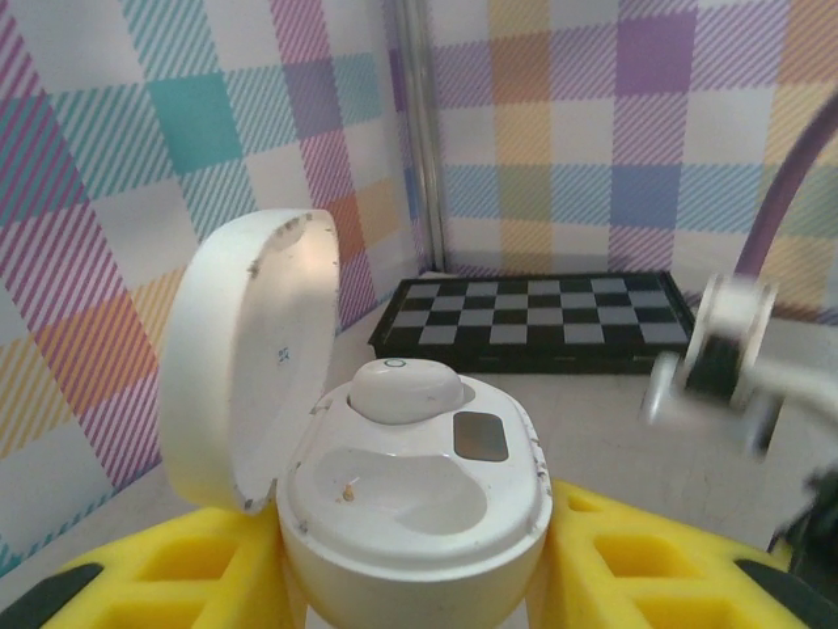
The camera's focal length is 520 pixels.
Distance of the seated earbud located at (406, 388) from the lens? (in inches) Maybe 3.3 inches.
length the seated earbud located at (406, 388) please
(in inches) 0.8 inches, roughly.
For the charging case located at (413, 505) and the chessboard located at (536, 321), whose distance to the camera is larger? I think the chessboard.
